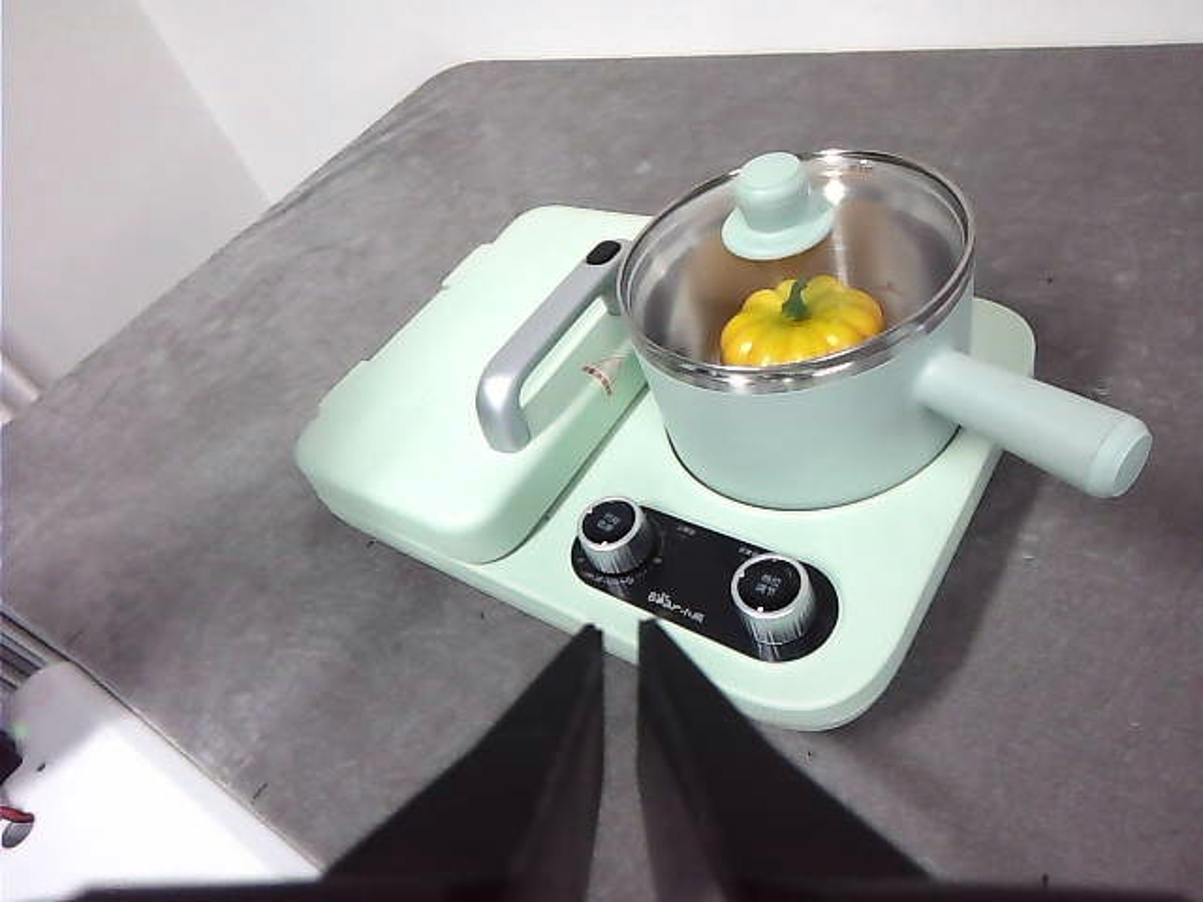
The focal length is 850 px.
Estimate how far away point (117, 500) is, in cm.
66.0
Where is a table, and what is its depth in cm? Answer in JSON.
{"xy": [226, 508], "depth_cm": 61.3}
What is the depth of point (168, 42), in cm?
133.5
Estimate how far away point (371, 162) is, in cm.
95.0
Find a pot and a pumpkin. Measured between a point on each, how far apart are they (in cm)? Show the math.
Pot: at (809, 423), depth: about 35.0 cm
Pumpkin: at (801, 324), depth: about 40.4 cm
Difference across the image: about 5.0 cm
Depth difference = 40.4 - 35.0 = 5.4 cm
Total distance = sqrt(difference across the image^2 + depth difference^2) = sqrt(5.0^2 + 5.4^2) = 7.4 cm
